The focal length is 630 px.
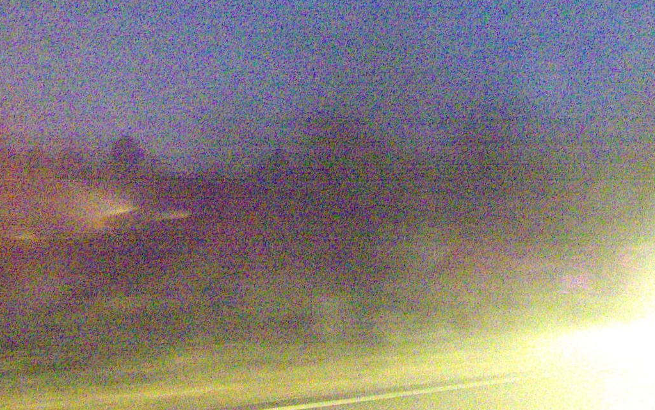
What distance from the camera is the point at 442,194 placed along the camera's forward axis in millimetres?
11206

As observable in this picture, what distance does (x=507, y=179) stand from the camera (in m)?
11.6

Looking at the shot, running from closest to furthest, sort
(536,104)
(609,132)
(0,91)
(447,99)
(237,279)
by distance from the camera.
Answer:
(0,91)
(237,279)
(447,99)
(536,104)
(609,132)

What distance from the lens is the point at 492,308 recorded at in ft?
35.0

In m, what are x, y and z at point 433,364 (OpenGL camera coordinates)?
(1.23, -1.79, -7.18)

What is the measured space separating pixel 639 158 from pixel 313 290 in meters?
9.14

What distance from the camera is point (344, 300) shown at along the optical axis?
9802 millimetres

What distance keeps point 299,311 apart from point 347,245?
1919mm

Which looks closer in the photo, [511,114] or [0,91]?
[0,91]

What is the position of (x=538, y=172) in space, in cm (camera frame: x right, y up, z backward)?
(433, 65, -1261)

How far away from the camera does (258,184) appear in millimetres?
10304

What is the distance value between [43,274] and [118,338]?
141 centimetres

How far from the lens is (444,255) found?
1097 cm

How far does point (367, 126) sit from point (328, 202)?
141 centimetres

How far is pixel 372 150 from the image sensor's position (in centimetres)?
1092

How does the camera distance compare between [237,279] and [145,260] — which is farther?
[237,279]

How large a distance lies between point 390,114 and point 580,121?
194 inches

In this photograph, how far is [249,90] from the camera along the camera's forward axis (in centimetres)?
1018

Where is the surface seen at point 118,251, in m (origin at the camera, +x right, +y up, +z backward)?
(-2.85, -0.62, -8.94)

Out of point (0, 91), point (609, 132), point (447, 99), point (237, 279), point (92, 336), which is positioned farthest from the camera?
point (609, 132)

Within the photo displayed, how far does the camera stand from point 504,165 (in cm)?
1176

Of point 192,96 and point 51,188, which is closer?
point 51,188

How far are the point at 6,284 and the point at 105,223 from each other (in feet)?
4.64
